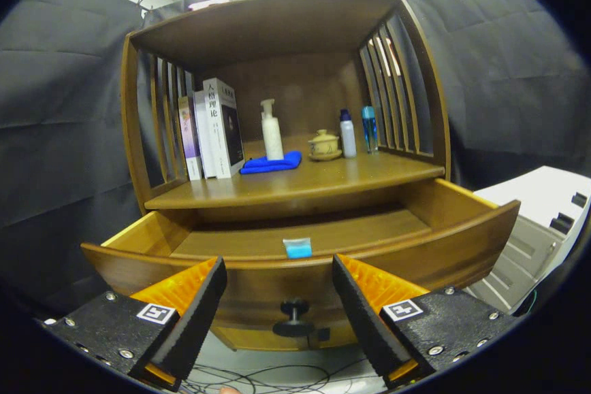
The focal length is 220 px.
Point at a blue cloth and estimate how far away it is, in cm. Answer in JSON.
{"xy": [259, 165], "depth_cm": 52.1}
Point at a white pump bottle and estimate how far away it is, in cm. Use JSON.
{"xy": [267, 121], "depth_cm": 54.3}
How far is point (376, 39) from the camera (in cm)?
43.2
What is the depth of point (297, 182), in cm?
37.5
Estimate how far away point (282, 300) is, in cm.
15.2
